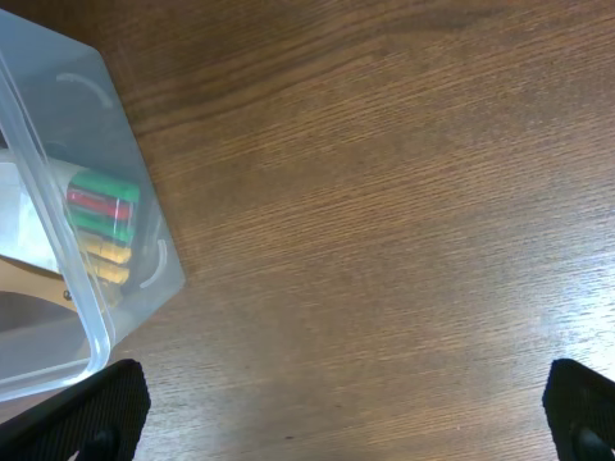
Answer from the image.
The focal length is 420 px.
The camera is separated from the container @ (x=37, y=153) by eighteen centimetres.
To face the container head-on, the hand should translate thirteen centimetres left and three centimetres up.
